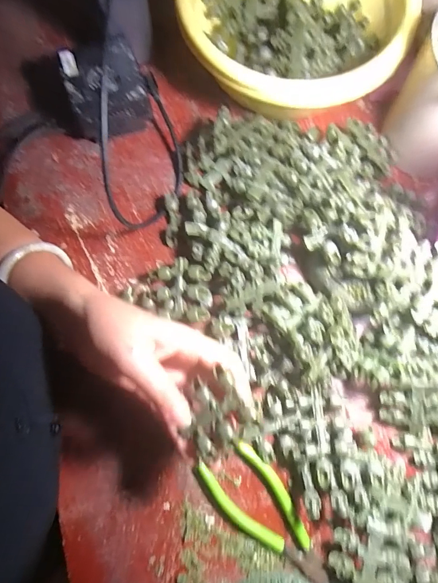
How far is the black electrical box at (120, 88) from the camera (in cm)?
38.6
